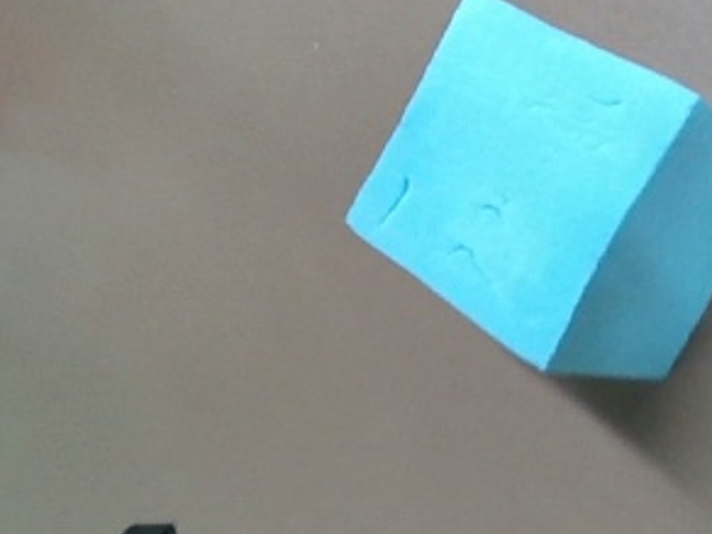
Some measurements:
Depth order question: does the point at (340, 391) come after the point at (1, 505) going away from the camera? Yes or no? no
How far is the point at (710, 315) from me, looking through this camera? Depth: 8.6 inches.
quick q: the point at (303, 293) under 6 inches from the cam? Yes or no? no
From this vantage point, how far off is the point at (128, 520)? Its depth is about 13.5 inches.
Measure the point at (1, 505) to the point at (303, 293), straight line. Around 6.5 inches, point to point.
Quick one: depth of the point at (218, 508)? It's 12.4 inches away.
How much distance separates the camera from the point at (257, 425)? 12.2 inches or so.
